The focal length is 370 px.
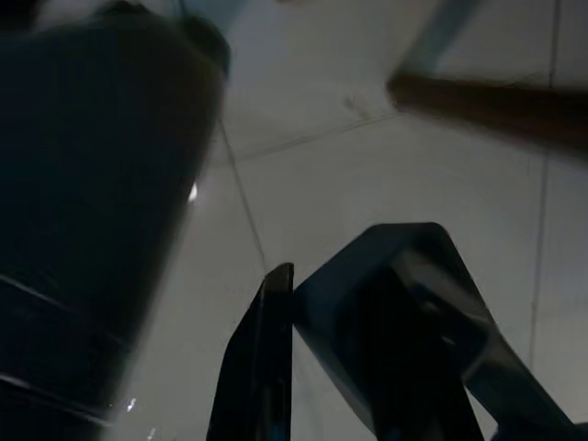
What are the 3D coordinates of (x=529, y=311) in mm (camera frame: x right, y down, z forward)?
(513, 214, 801)

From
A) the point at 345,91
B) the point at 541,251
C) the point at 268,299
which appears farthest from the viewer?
the point at 541,251

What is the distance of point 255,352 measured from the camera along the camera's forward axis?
78 mm

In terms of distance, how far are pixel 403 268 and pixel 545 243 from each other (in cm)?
82.9

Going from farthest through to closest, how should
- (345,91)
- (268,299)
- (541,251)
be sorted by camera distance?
(541,251), (345,91), (268,299)

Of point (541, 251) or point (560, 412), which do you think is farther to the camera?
point (541, 251)

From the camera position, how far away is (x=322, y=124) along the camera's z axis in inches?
23.25

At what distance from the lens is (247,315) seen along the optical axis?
9.3 cm

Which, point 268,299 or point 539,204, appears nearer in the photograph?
point 268,299

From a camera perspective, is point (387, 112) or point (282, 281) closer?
point (282, 281)

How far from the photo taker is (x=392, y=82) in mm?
587

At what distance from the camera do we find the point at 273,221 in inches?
24.69

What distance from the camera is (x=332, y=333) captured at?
0.284ft

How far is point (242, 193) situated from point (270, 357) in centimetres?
53.0

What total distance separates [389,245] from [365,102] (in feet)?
1.748

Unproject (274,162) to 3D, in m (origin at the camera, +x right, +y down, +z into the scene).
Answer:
(-0.031, -0.082, 0.595)

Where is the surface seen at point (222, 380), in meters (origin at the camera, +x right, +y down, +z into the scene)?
(-0.014, 0.034, 0.076)

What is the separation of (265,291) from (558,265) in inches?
35.13

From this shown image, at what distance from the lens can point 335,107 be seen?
0.585 metres

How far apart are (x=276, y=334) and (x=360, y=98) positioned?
1.824 ft

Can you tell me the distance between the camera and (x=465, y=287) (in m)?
0.101

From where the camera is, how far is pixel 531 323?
812 millimetres

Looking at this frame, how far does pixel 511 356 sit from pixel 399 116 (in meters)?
0.550
